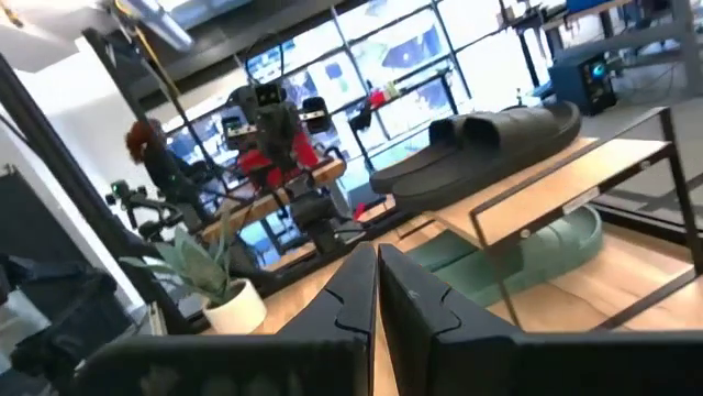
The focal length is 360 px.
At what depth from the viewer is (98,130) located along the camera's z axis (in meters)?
3.442

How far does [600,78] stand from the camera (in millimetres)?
3060

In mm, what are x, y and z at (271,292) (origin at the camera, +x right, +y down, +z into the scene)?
(-166, 199, 766)

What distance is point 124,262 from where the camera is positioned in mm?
626

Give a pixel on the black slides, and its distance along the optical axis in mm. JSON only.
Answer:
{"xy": [482, 139], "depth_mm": 446}

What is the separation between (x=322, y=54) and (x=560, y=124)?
180.33 inches

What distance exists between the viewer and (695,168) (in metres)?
1.837

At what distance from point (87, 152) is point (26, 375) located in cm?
348.6

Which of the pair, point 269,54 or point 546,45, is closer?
point 546,45

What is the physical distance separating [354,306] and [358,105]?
4653 mm

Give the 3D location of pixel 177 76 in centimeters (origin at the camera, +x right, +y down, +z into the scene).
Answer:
(-218.0, -155.2, 450.7)

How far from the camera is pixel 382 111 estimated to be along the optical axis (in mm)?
4510

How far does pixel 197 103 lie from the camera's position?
4.756m

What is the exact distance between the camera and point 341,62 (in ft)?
15.018

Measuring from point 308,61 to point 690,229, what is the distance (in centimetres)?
473.4

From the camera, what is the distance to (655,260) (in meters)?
0.403

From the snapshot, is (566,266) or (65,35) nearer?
(566,266)

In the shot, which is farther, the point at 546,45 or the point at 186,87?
the point at 186,87
